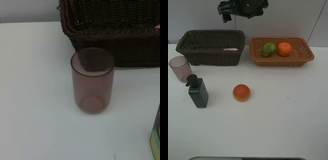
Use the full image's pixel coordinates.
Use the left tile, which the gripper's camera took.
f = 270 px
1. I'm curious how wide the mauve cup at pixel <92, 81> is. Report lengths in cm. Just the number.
6.4
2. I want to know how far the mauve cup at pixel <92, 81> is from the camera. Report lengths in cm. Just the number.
40.4
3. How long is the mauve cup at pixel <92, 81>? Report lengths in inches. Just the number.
4.3
